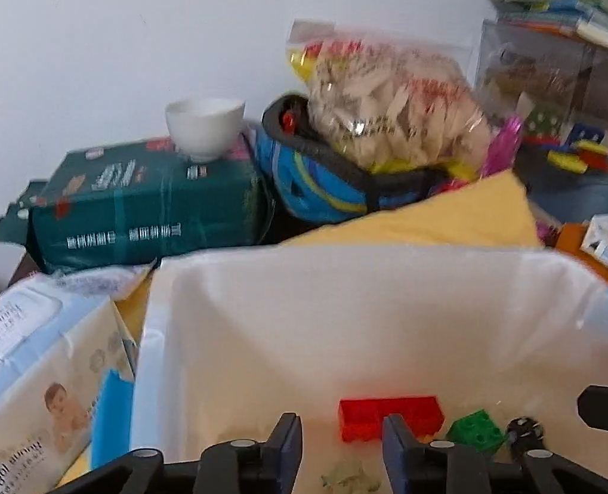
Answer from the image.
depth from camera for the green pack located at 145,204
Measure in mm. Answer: About 454 millimetres.
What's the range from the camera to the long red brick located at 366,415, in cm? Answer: About 28.7 centimetres.
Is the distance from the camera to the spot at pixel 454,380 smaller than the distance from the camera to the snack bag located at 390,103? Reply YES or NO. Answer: YES.
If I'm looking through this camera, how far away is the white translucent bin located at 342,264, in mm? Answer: About 245 millimetres.
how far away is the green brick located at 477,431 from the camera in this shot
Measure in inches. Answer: About 11.0 inches.
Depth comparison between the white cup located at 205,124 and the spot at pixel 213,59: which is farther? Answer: The spot at pixel 213,59.
